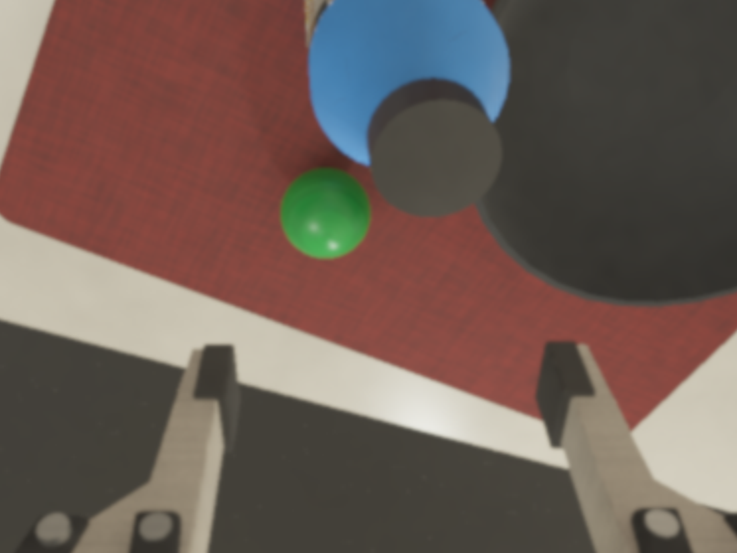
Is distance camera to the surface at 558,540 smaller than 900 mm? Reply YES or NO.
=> NO
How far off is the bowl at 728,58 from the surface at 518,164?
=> 98 mm
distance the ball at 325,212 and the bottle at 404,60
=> 138 mm
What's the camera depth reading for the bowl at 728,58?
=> 328 mm
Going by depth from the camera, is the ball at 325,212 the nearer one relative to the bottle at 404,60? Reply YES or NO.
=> NO
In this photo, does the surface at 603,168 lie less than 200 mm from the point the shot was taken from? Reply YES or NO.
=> NO
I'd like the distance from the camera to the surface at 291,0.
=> 301 mm
